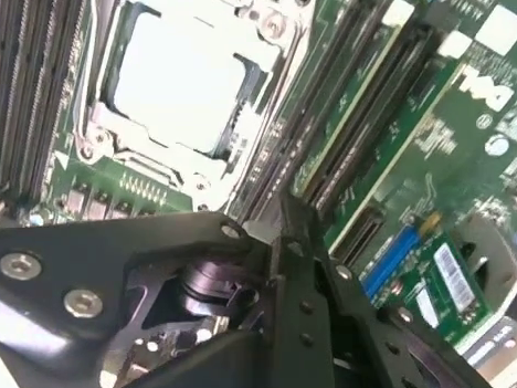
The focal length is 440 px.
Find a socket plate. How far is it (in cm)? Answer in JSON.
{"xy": [187, 84], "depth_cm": 16.4}
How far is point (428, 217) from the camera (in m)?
0.189
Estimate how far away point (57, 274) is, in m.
0.077
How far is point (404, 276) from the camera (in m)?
0.181
